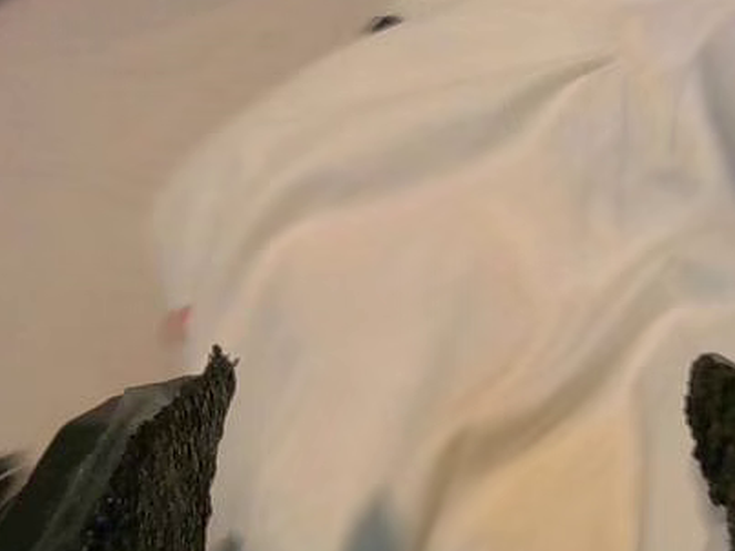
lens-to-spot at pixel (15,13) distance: 35.3 in.
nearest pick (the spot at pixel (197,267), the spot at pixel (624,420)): The spot at pixel (624,420).
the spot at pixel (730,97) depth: 7.6 in.
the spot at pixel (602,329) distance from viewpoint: 6.3 in.
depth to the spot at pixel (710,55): 8.3 in.
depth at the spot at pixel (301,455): 7.3 in.
